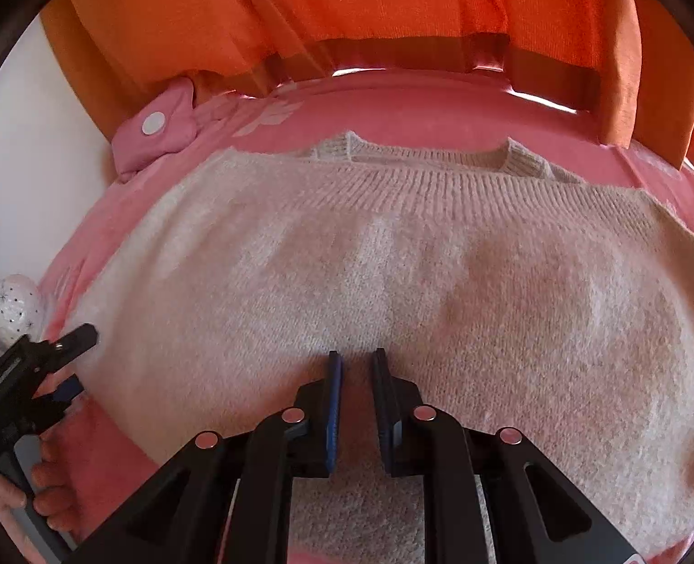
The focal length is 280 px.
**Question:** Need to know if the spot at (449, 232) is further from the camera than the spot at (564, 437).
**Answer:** yes

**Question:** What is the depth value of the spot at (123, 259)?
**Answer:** 194 mm

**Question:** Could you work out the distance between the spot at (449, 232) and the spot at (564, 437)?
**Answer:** 121 mm

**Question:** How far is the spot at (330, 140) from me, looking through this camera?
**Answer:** 225 mm

